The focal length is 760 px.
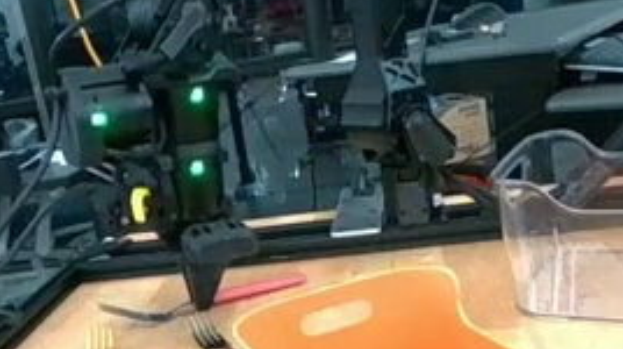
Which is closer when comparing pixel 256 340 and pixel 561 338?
pixel 256 340

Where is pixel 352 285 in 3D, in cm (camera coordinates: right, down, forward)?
(2.3, 6.7, 45.1)

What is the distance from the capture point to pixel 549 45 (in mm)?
1126

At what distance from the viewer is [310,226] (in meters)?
0.818

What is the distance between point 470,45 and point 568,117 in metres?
0.236

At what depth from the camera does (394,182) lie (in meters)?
0.762

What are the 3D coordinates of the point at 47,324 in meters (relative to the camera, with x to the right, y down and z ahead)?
(-0.249, 0.141, 0.679)

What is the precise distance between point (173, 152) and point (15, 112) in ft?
10.112

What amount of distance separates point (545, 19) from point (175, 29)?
39.82 inches

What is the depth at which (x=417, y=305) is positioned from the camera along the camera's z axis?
0.460 meters

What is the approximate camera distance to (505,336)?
1.748ft

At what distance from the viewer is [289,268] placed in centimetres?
73.5

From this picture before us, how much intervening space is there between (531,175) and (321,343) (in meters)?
0.270

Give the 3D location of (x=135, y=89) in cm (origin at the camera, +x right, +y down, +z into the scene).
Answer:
(-13.5, -6.4, 57.5)

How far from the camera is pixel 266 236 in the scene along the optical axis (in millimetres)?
817

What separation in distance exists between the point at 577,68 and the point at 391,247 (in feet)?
1.714

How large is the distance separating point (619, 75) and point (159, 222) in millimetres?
734

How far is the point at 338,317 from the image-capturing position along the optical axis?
1.475 ft

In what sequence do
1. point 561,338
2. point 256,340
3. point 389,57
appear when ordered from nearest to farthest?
point 256,340
point 561,338
point 389,57

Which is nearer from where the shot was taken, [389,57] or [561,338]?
[561,338]

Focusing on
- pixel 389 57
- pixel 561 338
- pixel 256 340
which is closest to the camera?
pixel 256 340

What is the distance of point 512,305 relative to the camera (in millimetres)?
580
